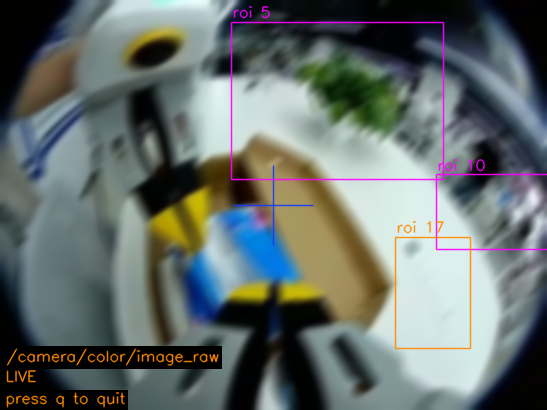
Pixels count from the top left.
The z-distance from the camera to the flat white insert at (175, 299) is 15.3 cm.
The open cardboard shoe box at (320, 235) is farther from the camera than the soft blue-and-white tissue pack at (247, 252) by 13.2 cm.
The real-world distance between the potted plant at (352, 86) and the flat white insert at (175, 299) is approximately 61.1 cm.
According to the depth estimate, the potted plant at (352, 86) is 40.7 cm from the camera.
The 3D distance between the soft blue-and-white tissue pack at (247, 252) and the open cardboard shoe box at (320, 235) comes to 16.2 cm.
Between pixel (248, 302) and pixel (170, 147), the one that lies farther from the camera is pixel (170, 147).
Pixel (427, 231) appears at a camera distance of 37.1 cm.
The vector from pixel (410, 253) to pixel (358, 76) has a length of 48.7 cm.
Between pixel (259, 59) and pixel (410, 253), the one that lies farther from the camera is pixel (259, 59).
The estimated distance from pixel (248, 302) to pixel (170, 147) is 10.6 cm.
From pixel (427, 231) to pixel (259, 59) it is 531.7 cm.
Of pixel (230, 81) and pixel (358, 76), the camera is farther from pixel (230, 81).
